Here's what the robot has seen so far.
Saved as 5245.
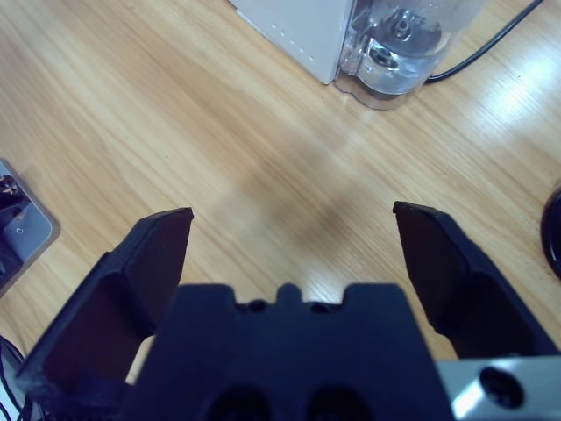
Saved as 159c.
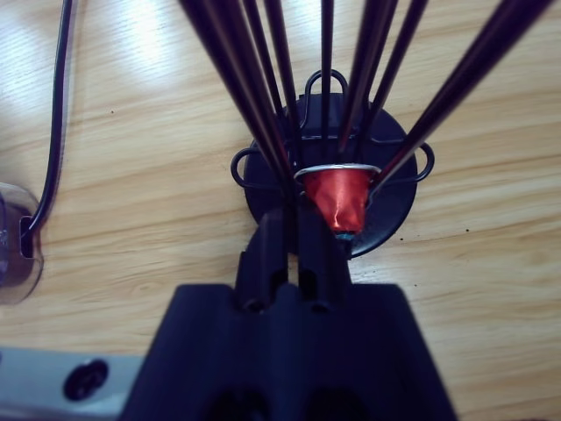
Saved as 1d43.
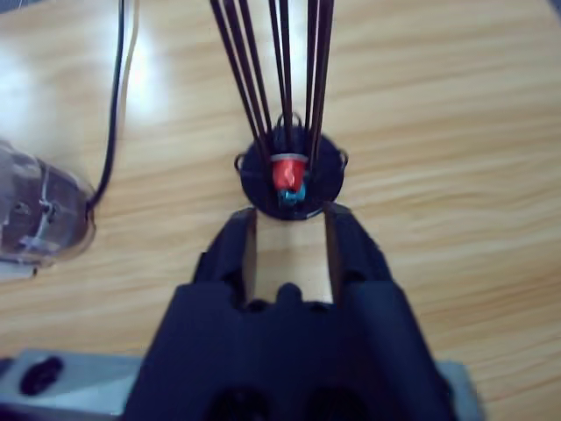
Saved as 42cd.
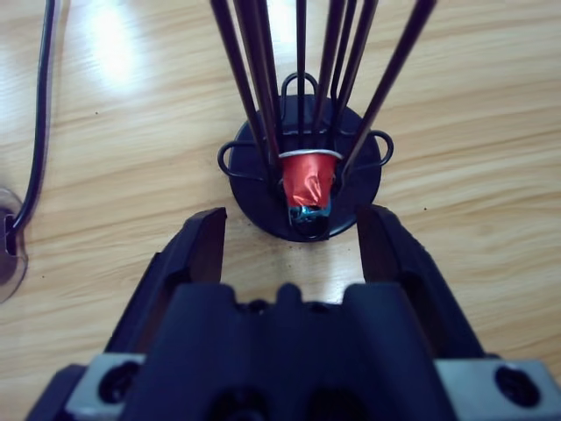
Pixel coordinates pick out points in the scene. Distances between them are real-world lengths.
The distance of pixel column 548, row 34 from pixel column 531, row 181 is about 0.140m.
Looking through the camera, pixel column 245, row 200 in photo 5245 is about 0.240m away.
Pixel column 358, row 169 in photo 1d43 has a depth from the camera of 0.284m.
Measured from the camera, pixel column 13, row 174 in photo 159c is 0.204m away.
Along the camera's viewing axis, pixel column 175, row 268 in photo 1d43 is 0.264m out.
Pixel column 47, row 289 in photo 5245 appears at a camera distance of 0.231m.
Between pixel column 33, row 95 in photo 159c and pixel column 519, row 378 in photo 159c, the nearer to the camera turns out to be pixel column 519, row 378 in photo 159c.
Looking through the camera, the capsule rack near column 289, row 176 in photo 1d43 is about 0.209m away.
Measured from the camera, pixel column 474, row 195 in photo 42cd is 0.191m away.
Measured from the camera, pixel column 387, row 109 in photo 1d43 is 0.301m away.
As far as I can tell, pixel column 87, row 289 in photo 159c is 0.185m from the camera.
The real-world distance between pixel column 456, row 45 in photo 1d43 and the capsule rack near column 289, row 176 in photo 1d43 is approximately 0.298m.
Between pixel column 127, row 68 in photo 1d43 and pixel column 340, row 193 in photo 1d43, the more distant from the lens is pixel column 127, row 68 in photo 1d43.
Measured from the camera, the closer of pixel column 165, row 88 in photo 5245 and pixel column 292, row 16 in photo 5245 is pixel column 292, row 16 in photo 5245.
